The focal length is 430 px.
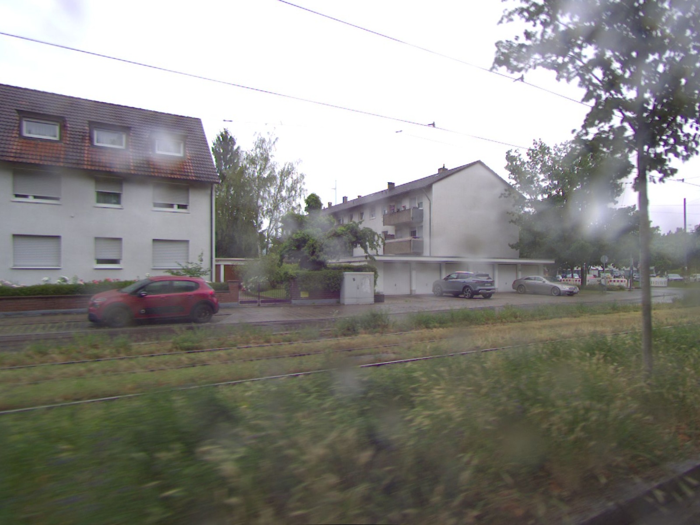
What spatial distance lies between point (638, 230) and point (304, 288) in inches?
2004

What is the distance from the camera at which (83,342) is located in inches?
350

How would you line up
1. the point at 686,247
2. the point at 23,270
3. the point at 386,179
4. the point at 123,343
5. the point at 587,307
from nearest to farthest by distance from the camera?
the point at 123,343, the point at 587,307, the point at 23,270, the point at 386,179, the point at 686,247

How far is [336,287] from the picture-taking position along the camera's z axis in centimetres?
2149

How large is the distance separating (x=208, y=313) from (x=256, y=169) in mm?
28867

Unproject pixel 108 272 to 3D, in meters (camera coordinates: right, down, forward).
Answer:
(-11.64, 0.48, 20.89)

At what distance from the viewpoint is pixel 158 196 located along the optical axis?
2222 centimetres

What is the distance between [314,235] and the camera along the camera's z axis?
2160 centimetres

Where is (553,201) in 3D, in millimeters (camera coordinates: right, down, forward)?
(17820, -5140, 37663)

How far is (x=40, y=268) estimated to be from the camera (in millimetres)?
19574

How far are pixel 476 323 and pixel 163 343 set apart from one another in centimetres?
835

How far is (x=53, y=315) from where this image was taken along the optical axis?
15.7 meters

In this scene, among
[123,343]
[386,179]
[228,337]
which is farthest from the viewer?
[386,179]

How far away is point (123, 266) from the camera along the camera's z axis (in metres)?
21.2

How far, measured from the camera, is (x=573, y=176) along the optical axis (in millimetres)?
35060

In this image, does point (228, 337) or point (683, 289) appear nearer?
point (228, 337)

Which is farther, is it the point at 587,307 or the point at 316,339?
the point at 587,307

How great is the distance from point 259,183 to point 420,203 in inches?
590

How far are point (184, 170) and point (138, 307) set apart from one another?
11.0 meters

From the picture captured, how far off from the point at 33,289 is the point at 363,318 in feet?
40.4

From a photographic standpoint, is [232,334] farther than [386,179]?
No

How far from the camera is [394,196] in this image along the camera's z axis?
4347cm

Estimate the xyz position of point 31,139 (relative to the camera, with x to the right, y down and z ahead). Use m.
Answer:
(-14.68, -5.44, 20.01)
